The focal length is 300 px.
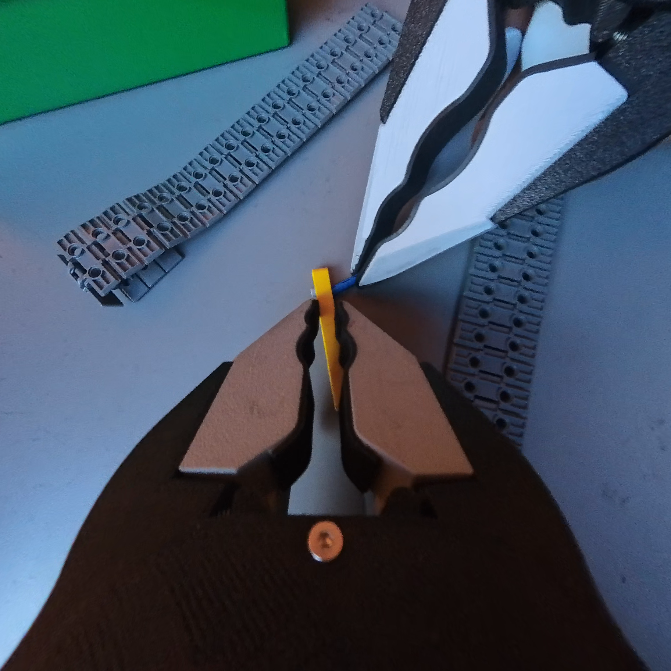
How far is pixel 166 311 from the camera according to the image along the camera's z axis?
0.155 m

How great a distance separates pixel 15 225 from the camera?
0.165m

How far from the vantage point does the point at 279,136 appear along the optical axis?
16.6 cm

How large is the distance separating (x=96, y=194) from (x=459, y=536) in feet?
0.750

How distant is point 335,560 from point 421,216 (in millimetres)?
112

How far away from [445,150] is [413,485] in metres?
0.178

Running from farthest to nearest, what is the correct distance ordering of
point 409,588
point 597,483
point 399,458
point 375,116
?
point 375,116
point 597,483
point 399,458
point 409,588

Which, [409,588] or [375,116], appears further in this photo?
[375,116]

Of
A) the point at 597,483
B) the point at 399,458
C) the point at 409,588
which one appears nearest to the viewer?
the point at 409,588

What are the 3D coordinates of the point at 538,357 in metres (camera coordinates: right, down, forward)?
(0.099, 0.010, 0.147)

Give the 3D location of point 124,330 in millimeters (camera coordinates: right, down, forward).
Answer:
(-111, -3, 153)

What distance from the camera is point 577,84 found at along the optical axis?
0.267 ft

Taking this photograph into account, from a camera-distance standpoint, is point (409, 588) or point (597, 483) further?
point (597, 483)

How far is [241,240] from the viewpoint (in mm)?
161

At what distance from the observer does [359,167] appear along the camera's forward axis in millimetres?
168

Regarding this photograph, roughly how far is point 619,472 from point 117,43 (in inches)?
12.94

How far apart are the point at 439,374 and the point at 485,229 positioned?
0.186ft

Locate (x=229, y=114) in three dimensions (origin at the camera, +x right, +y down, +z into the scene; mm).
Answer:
(-63, -133, 176)

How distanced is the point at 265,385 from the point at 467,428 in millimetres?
55

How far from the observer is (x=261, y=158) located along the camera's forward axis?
0.163 meters

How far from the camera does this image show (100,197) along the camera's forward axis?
167 millimetres

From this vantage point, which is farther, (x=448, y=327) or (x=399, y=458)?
(x=448, y=327)

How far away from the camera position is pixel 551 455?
139 millimetres
